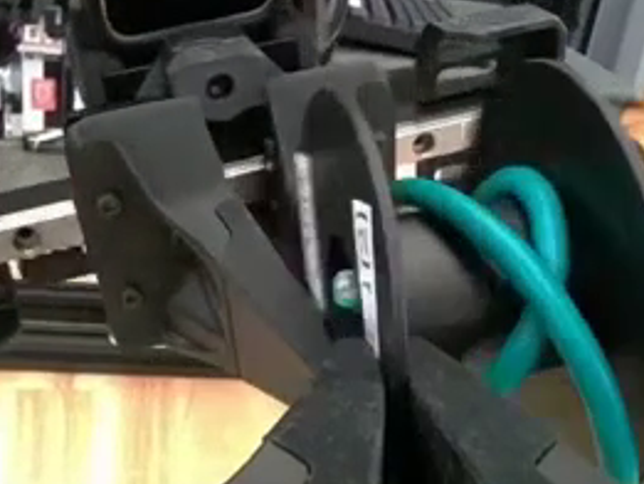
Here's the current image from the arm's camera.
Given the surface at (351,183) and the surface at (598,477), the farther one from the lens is the surface at (351,183).
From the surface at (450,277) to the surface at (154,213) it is 6.0 centimeters.
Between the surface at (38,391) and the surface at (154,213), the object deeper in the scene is the surface at (38,391).
